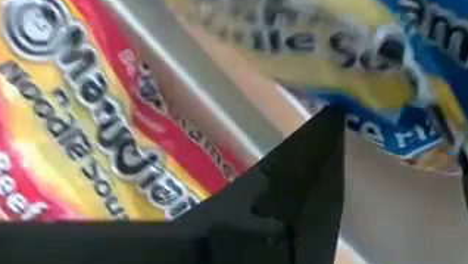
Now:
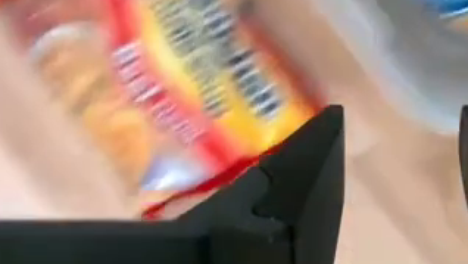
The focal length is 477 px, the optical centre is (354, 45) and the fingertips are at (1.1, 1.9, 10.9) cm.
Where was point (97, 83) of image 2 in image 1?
out of view
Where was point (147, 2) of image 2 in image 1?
[19, 95]
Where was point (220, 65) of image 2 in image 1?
[121, 173]
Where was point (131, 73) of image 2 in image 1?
[6, 187]
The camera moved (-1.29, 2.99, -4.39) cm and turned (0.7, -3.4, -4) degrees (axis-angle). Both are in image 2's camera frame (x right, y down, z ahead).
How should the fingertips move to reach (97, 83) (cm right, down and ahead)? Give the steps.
Same point in image 1: out of view, so can't triangulate
Depth: about 21.4 cm
Right of the camera: about -11.7 cm
Down from the camera: about 1.7 cm
From the fingertips = (right, down, depth) - fingertips = (-11.7, 1.7, 21.4) - (1.1, 1.9, 10.9) = (-12.8, -0.2, 10.5) cm
Between the fingers? no
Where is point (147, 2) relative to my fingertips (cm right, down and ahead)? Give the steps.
Same point in image 1: (19, 95)
Lens distortion: small
With the camera's turn undone = (19, 95) rotated by (-0.7, 3.4, 4) degrees = (57, 77)
Parallax in x = 57 - 147 = -90 px
Pixels from centre = 57 - 354 = -297 px
Depth = (focal length * move right - pixels from centre * move ahead) / parallax = (477 * (-1.29) - (-297) * (-4.39)) / (-90) = (-615.33 - 1303.83) / (-90) = -1919.16 / (-90) = 21.3 cm
Right of the camera = (x - centre x) * depth / focal length = (147 - 354) * 21.3 / 477 = -9.2 cm
Down from the camera = (y - centre y) * depth / focal length = (2 - 45) * 21.3 / 477 = -1.9 cm
From the fingertips = (right, down, depth) - fingertips = (-9.2, -1.9, 21.3) - (1.1, 1.9, 10.9) = (-10.3, -3.8, 10.4) cm
Between the fingers? no
